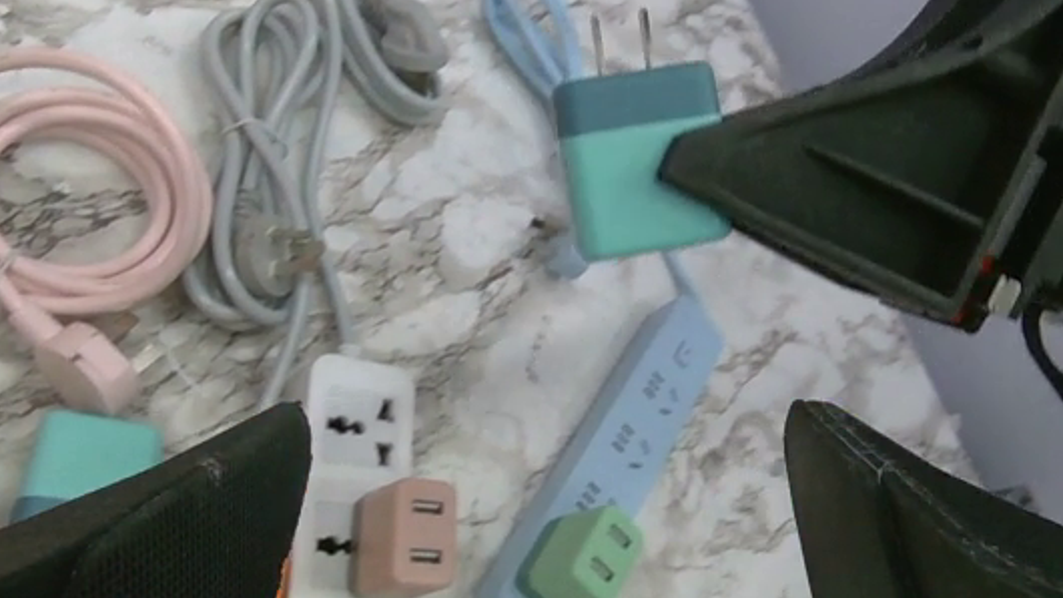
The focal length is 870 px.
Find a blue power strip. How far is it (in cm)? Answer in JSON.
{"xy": [620, 446], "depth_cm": 45.8}
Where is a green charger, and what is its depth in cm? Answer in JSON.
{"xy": [620, 111], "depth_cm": 21.4}
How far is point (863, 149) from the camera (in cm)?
21.8
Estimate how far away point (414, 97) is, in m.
0.452
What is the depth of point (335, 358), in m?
0.372
